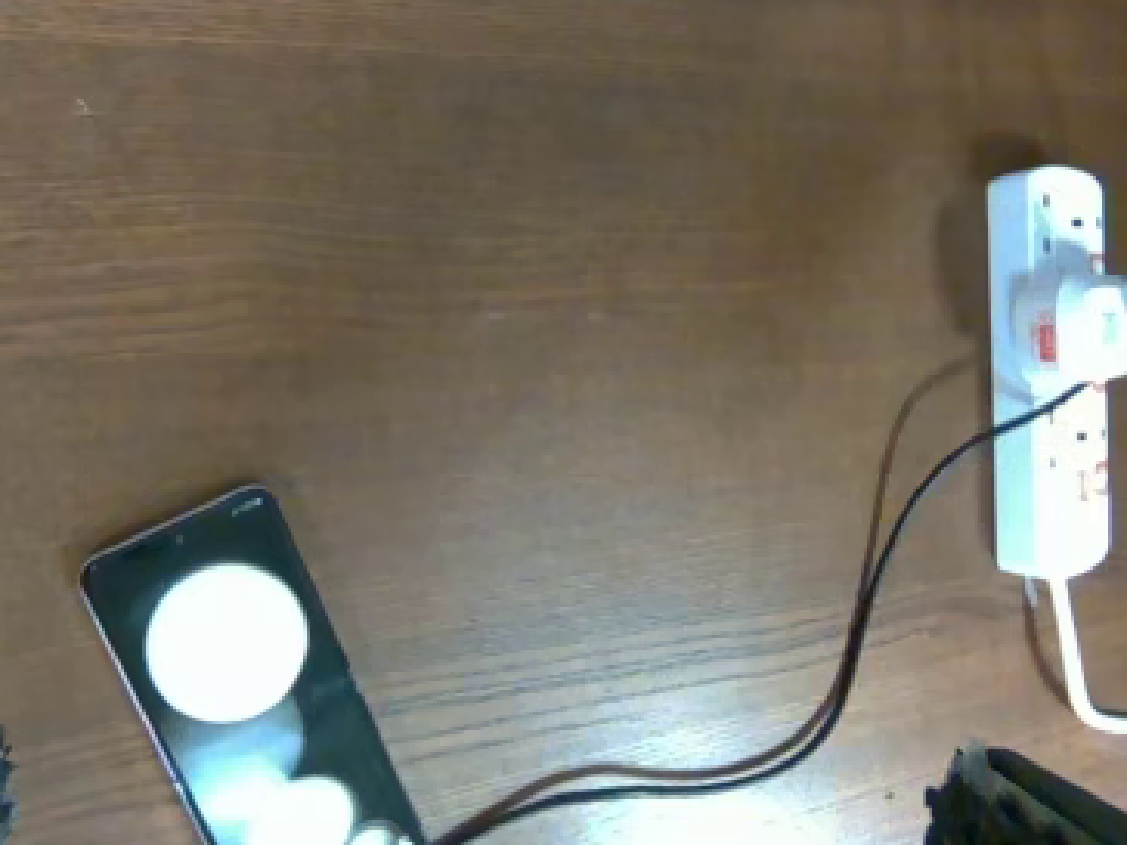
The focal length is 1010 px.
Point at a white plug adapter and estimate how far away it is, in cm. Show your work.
Pixel: (1069, 342)
Endpoints: (1071, 170), (1083, 569)
Span in pixels = √((1083 - 1071)² + (569 - 170)²) = 399 px
Actual span ≈ 20.2 cm
Distance from the camera = focal length × actual span / span in pixels = 1010 × 20.2 / 399 = 51.1 cm
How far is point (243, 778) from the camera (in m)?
0.355
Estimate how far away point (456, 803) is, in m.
0.400
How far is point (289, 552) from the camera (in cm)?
36.2
